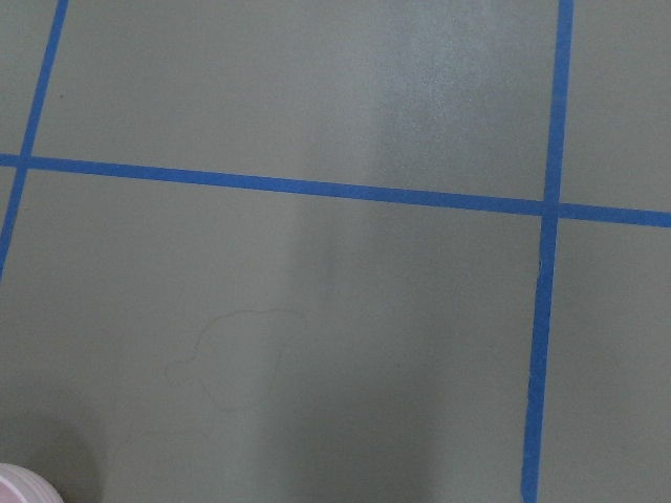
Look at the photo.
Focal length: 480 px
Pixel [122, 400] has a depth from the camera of 34.3 cm.
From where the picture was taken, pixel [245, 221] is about 35.1 cm away.
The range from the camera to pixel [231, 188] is 35.7 cm.
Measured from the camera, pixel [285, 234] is 34.5 cm away.
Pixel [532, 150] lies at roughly 33.0 cm from the camera.
